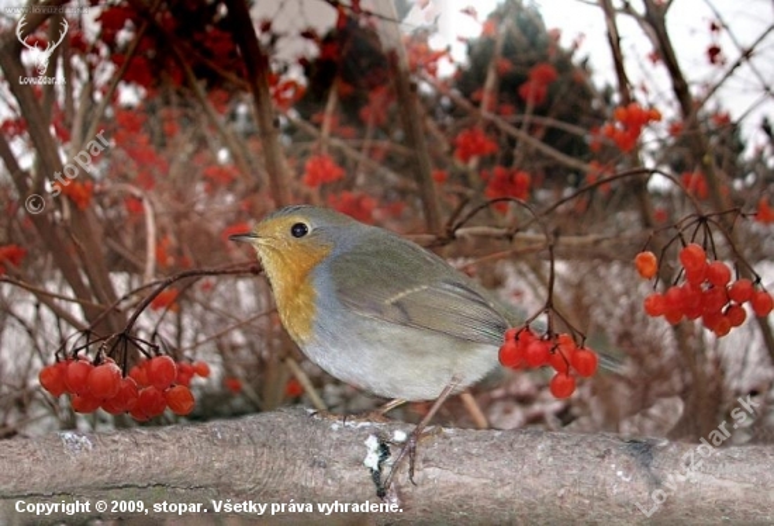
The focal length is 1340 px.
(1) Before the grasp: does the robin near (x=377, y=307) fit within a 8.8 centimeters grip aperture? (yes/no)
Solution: yes
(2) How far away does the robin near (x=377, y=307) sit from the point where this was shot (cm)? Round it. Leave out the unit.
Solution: 49
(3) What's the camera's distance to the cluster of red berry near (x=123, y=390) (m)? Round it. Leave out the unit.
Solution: 0.46
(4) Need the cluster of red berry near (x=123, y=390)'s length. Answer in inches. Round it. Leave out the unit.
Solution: 2
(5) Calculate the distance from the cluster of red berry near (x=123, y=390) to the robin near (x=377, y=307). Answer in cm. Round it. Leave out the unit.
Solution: 10
